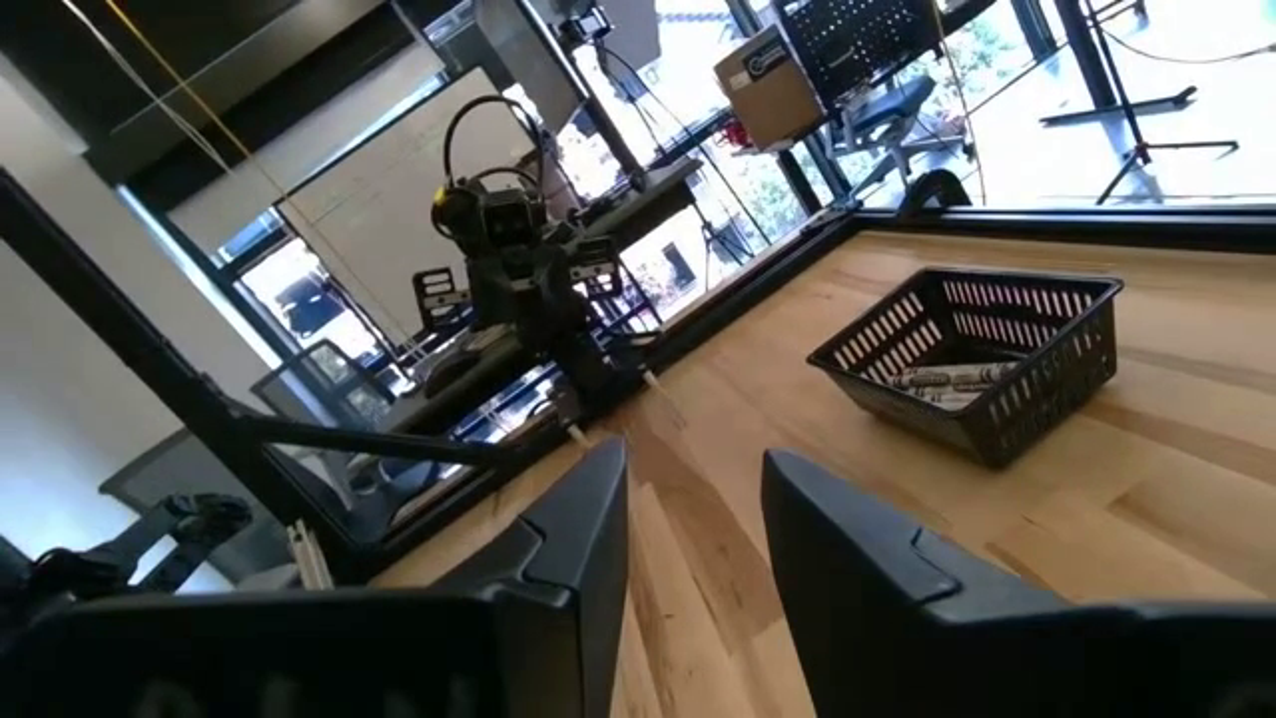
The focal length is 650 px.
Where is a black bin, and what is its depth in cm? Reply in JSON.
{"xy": [963, 316], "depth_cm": 43.0}
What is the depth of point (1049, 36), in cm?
350.0
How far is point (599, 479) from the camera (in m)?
0.088
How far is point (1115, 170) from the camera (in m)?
2.399
